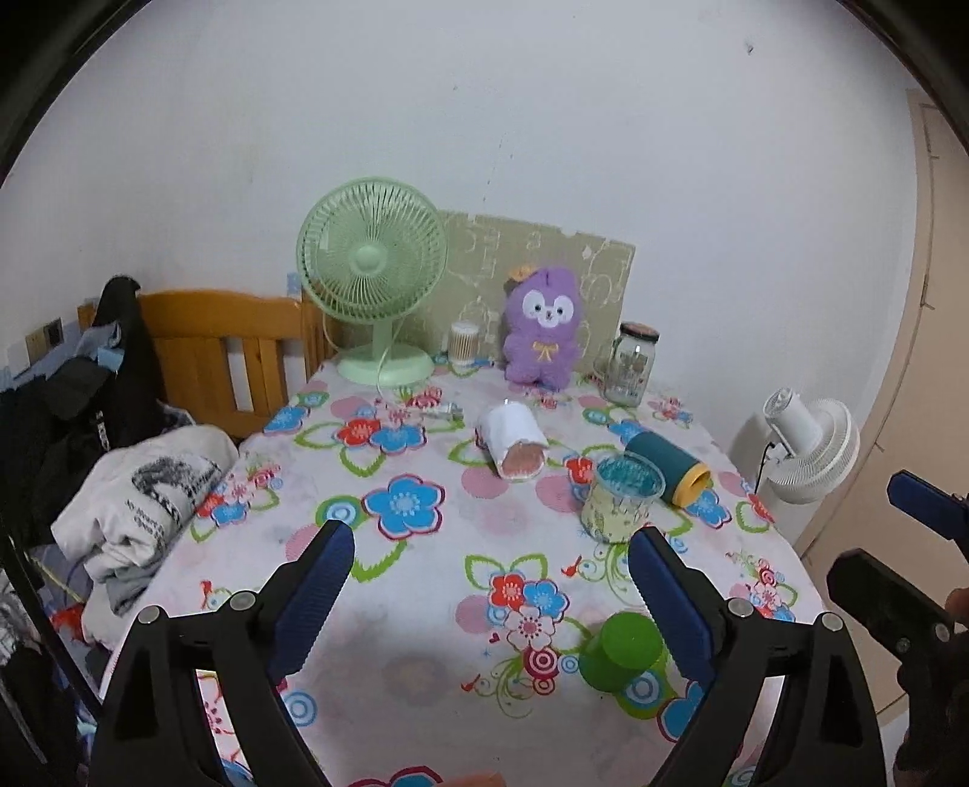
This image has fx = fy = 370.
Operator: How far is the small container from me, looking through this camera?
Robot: 27.3 in
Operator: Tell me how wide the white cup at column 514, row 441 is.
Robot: 2.6 in
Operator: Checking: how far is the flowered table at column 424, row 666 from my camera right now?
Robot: 9.0 in
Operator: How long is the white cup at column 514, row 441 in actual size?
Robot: 3.8 in
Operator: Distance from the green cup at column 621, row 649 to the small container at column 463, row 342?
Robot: 23.2 in
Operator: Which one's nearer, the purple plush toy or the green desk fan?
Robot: the green desk fan
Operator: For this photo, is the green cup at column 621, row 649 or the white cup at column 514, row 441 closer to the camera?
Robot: the green cup
